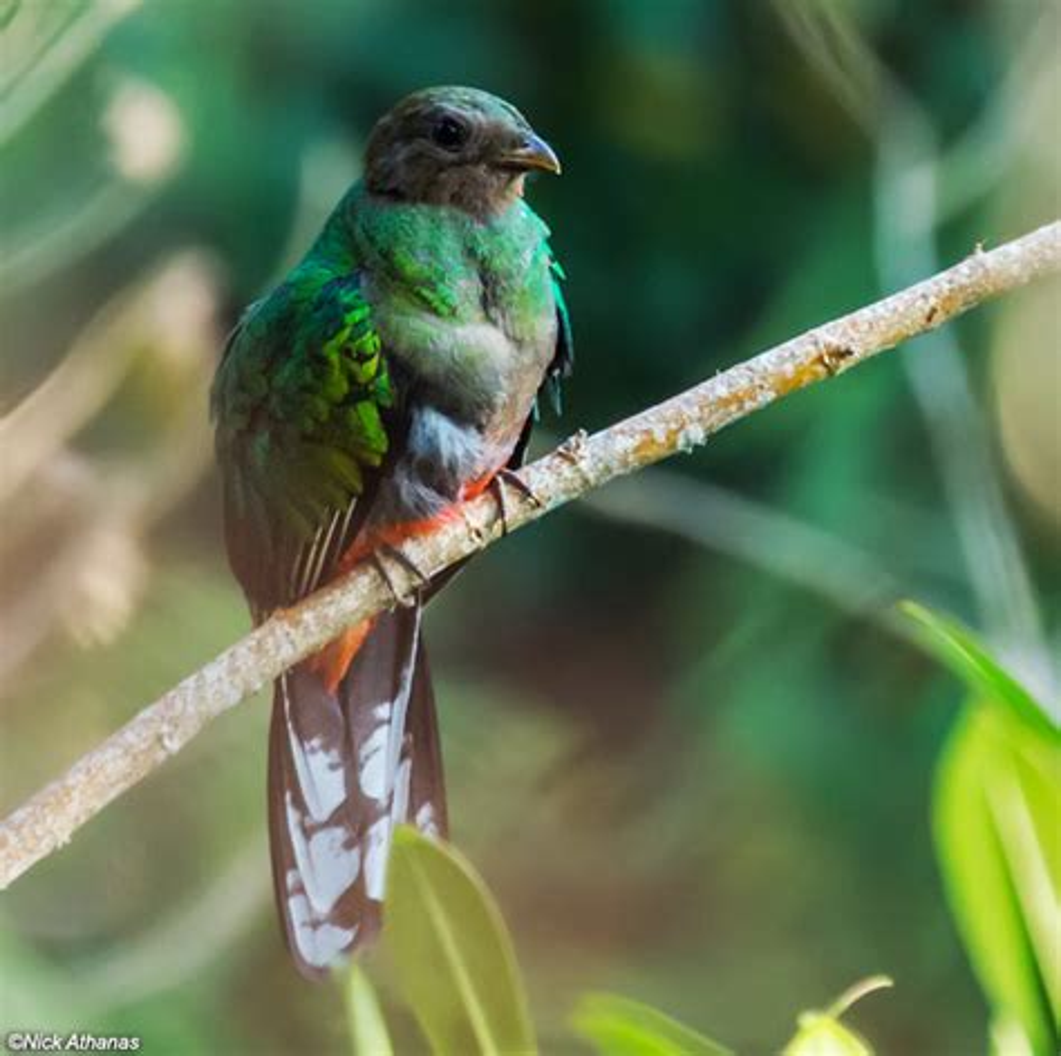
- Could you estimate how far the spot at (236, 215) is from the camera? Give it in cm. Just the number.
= 120
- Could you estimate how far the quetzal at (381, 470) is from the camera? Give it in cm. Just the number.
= 100
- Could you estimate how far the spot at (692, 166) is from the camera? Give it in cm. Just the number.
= 129
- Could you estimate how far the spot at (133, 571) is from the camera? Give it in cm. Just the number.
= 113
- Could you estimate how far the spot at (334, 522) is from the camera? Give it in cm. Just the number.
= 101
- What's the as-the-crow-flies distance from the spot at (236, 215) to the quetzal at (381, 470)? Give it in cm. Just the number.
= 23
